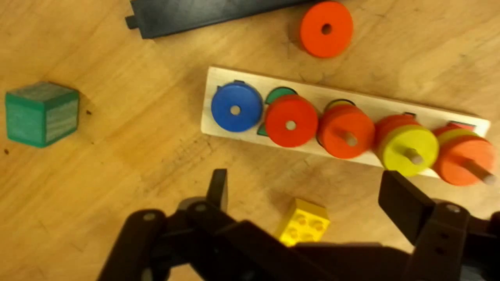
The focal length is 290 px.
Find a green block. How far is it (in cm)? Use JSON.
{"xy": [41, 115], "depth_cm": 19.8}
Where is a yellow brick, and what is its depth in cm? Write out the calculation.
Location: (306, 226)
Edges: (284, 215), (322, 235)
Size in pixels = √((322 − 284)² + (235 − 215)²) = 43 px
Physical size ≈ 3.7 cm
Depth = focal length × physical size / size in pixels = 290 × 3.7 / 43 = 25.0 cm
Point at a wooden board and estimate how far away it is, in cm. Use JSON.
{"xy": [371, 106], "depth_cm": 21.6}
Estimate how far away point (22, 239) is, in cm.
30.1
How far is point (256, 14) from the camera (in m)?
0.193
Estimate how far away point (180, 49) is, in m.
0.216
